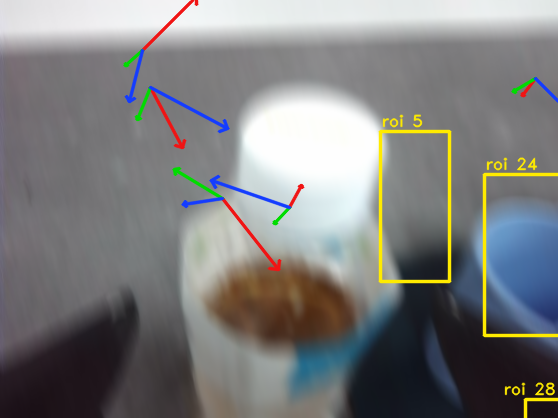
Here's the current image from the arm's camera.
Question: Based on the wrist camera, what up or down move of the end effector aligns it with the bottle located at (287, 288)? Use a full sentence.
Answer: The TCP, moving up or down in the tool frame to center on the bottle located at (287, 288), needs to go 0.5 centimetres up.

